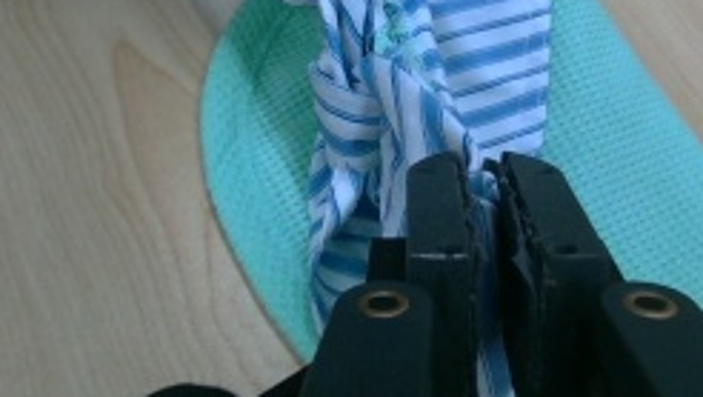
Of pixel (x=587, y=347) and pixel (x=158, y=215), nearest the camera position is pixel (x=587, y=347).
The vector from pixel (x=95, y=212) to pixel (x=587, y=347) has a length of 127 mm.
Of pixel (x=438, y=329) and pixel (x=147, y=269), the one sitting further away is pixel (x=147, y=269).
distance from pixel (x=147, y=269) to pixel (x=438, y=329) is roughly 100 mm
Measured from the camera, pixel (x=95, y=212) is 159 mm away.
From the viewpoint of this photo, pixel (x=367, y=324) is 64 mm away.
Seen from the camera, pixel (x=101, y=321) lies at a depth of 149 mm.
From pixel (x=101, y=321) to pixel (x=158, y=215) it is 27 mm.
